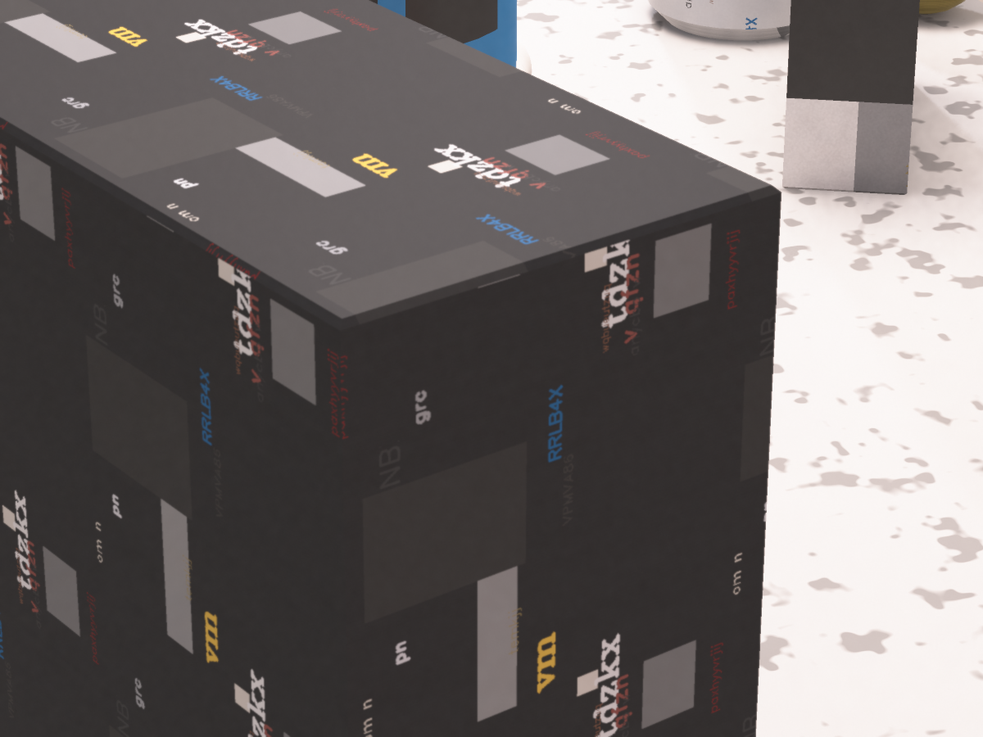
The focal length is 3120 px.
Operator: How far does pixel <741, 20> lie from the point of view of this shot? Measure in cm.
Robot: 100.4 cm
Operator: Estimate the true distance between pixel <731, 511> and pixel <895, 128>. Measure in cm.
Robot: 54.3 cm
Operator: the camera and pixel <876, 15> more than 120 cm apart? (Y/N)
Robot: N
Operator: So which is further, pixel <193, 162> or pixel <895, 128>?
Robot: pixel <895, 128>
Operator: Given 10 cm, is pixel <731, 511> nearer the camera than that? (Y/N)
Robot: N
